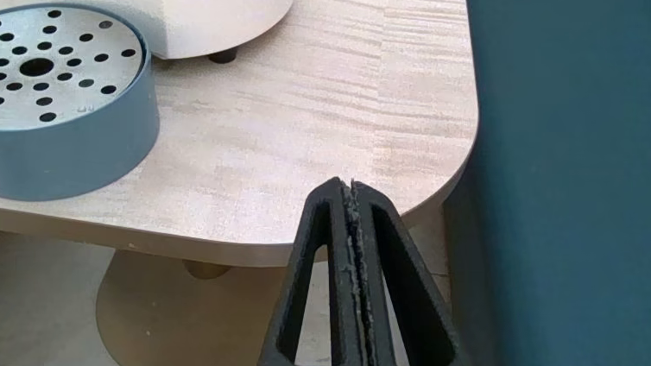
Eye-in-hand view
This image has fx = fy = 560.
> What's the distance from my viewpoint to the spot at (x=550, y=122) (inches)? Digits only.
33.8
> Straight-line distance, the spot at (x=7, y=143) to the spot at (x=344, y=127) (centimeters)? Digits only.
19.1
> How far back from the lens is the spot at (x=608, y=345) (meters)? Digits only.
0.594
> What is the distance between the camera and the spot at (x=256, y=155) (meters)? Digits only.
0.328
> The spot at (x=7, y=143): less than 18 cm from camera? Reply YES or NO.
NO
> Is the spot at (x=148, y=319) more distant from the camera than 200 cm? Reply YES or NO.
NO
